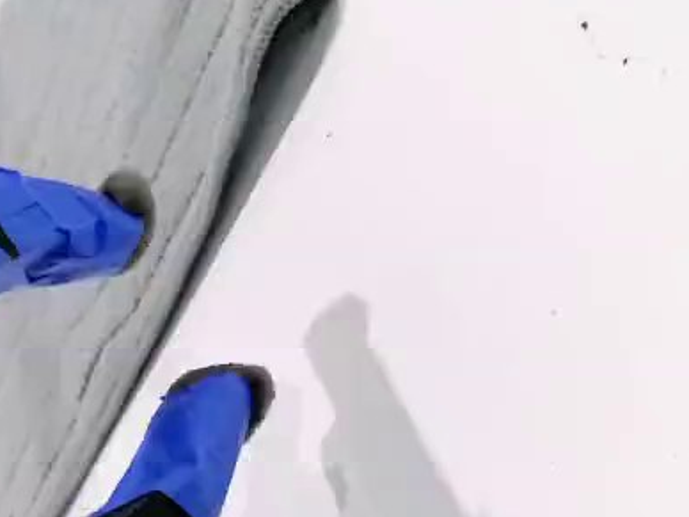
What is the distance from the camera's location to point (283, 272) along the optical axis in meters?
0.167

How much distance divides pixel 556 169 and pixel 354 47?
2.30 inches

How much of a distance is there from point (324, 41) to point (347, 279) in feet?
0.177

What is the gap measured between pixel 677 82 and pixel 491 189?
0.031 metres

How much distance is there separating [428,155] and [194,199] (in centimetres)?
7.0

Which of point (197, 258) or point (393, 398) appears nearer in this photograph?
point (393, 398)

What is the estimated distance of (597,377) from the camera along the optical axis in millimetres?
111

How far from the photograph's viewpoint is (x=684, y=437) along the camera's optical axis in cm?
10.2

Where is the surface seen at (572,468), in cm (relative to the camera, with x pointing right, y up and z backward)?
(3.1, -2.9, -11.1)

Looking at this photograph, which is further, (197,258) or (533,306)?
(197,258)

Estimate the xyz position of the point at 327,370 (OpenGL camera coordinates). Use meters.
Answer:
(-0.003, -0.021, -0.151)

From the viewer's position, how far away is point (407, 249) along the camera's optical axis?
0.141m

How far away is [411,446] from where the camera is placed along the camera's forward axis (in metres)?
0.133

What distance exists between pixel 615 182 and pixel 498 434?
1.58 inches

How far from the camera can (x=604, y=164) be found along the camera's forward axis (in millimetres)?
117

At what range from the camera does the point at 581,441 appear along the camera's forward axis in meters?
0.111

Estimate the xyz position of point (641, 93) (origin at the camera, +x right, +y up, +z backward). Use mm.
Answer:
(41, 23, -115)

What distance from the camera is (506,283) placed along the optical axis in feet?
0.408

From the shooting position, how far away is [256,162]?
18.3 cm

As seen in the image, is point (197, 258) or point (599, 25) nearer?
point (599, 25)
